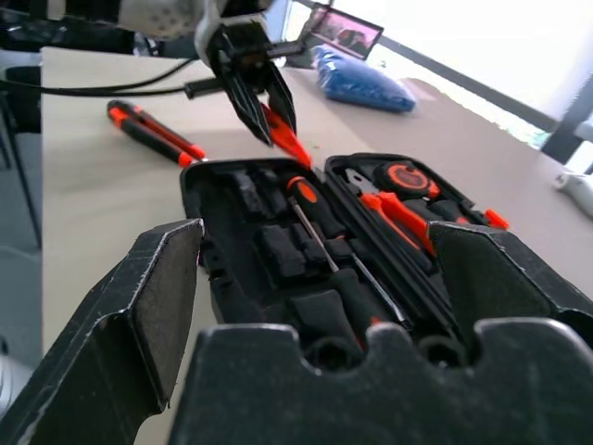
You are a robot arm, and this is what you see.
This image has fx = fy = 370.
What's nearer the camera in this picture, the surface at (126, 108) or the surface at (348, 64)?
Answer: the surface at (126, 108)
What's nearer the camera in this picture, the surface at (216, 298) or the surface at (512, 128)?
Answer: the surface at (216, 298)
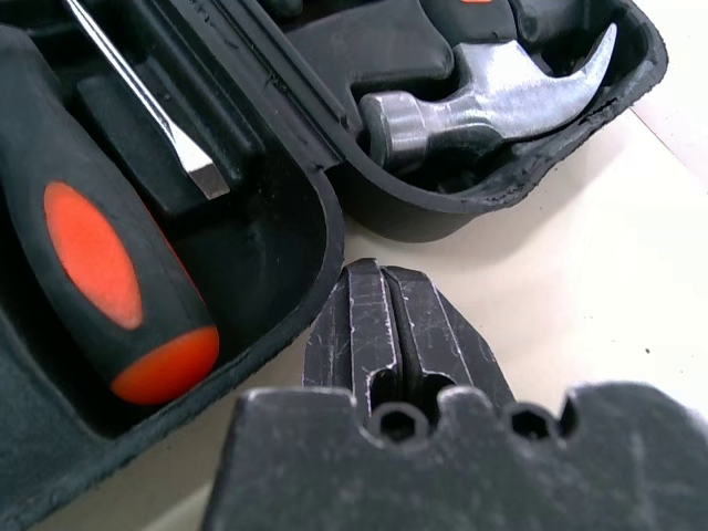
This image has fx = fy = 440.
What's nearer the camera in this picture, the surface at (165, 25) or the surface at (568, 248)?
Answer: the surface at (165, 25)
What's nearer the camera in this picture, the surface at (35, 60) or the surface at (501, 375)?
Answer: the surface at (501, 375)
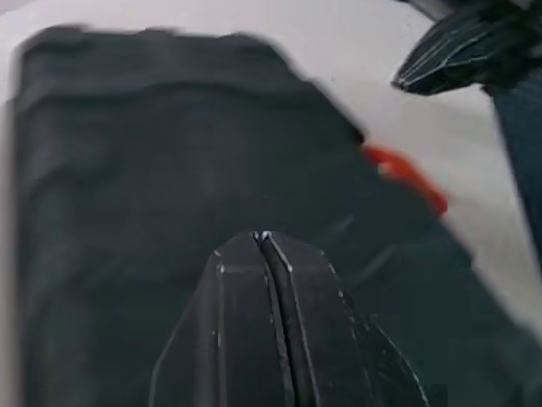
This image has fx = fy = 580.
What's nearer the camera in this picture, the surface at (496, 194) or the surface at (178, 194)?
Answer: the surface at (178, 194)
What's nearer the camera in this picture, the surface at (23, 55) or the surface at (115, 114)?
Answer: the surface at (115, 114)
